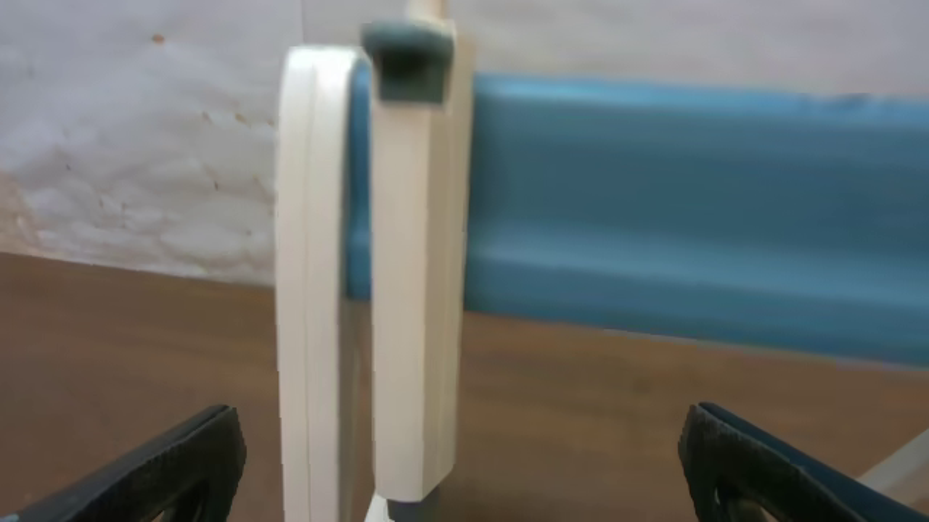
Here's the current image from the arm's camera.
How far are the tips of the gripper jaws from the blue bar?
About 8.3 cm.
